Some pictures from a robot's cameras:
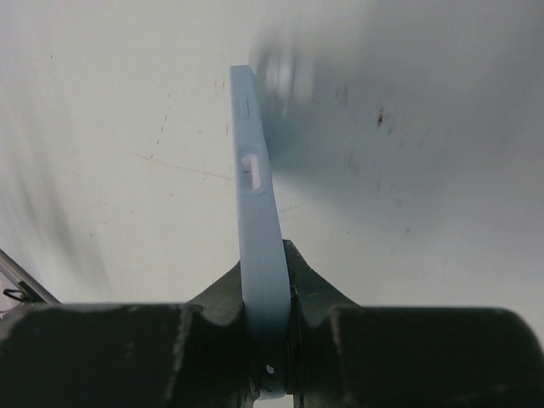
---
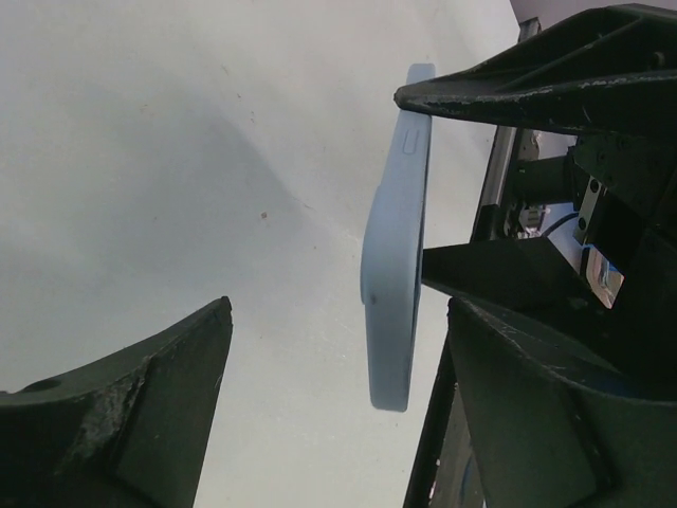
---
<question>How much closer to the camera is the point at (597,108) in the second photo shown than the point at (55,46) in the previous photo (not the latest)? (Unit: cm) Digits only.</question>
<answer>20</answer>
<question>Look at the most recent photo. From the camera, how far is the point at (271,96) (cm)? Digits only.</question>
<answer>26</answer>
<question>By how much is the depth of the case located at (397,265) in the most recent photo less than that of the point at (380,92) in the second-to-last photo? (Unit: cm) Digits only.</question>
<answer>6</answer>
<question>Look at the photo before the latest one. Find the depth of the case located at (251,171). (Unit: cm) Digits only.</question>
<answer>11</answer>
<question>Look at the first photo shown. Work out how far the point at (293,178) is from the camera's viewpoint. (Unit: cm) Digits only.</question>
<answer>21</answer>
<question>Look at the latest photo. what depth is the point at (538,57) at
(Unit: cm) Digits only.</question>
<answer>15</answer>
